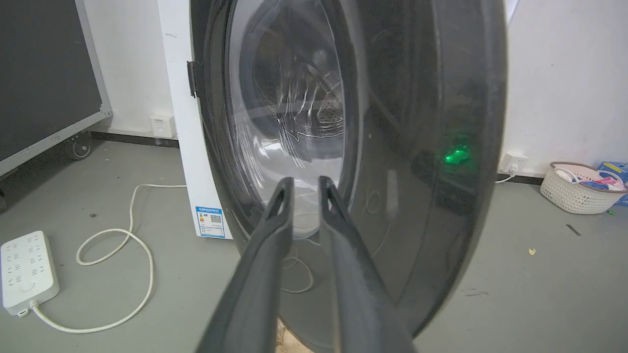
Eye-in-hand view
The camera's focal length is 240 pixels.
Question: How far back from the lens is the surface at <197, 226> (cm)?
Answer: 65.5

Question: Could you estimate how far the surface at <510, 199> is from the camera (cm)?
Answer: 105.5

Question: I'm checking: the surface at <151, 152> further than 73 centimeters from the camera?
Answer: Yep

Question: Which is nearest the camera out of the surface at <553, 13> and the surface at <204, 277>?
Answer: surface at <204, 277>

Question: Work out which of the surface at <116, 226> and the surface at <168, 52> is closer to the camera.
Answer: surface at <168, 52>

